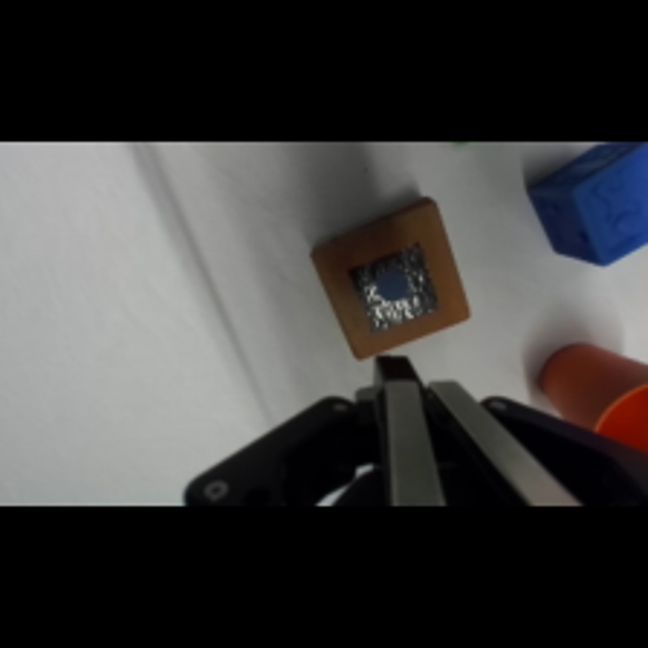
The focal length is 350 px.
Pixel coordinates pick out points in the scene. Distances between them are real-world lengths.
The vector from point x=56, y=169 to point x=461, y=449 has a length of thirty-two centimetres.
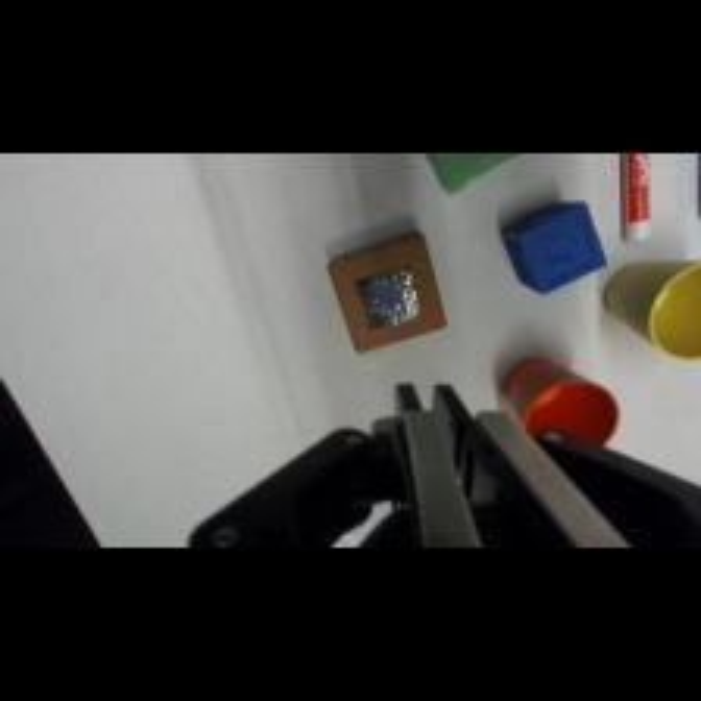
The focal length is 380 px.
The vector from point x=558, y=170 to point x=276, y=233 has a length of twenty-six centimetres.
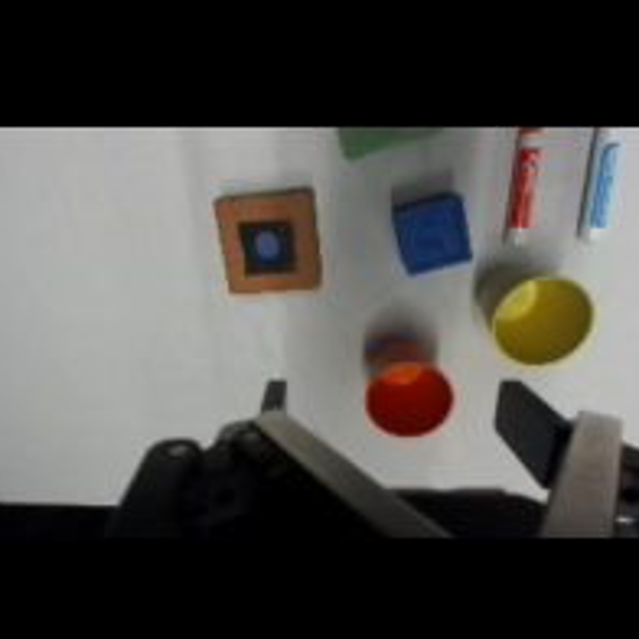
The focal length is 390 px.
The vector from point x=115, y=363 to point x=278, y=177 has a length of twenty-nine centimetres.
